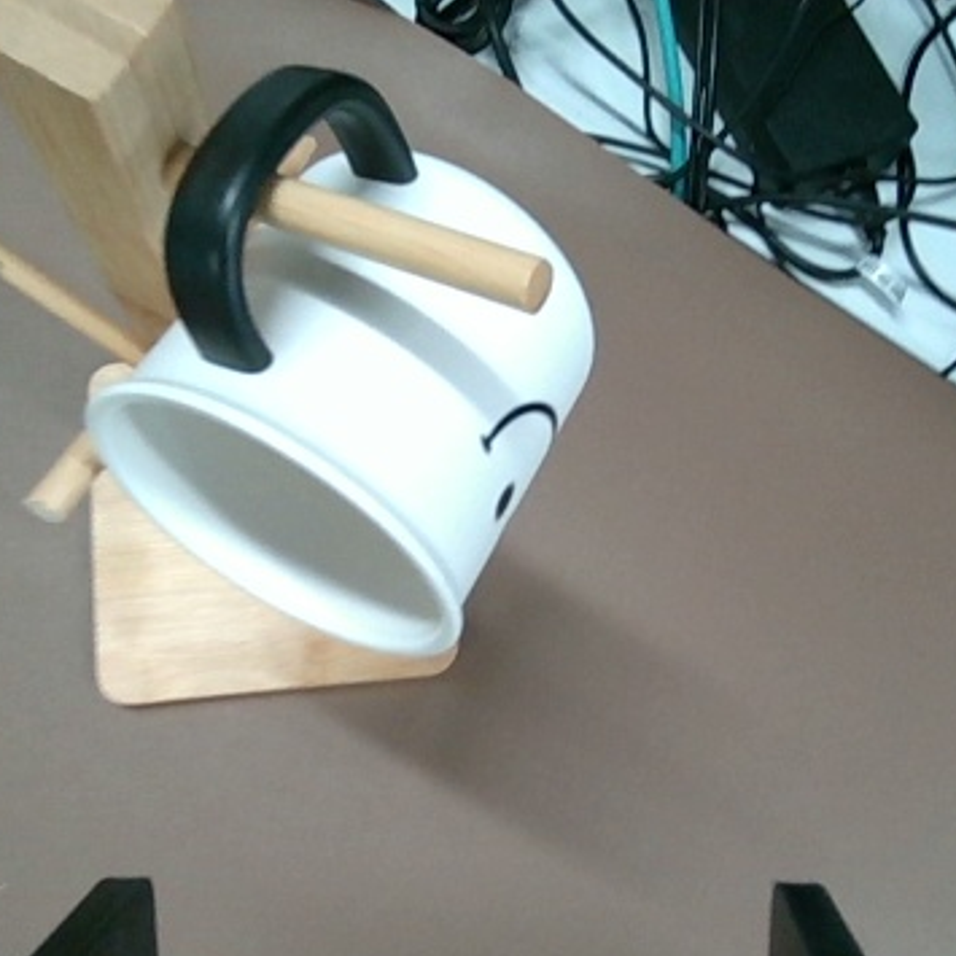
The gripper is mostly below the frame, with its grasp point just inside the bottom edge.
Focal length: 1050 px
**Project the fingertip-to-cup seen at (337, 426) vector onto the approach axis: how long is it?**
roughly 4 cm

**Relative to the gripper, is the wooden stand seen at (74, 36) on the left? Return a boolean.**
true

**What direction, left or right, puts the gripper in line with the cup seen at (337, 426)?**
left

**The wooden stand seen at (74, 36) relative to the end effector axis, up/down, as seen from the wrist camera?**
14 cm up

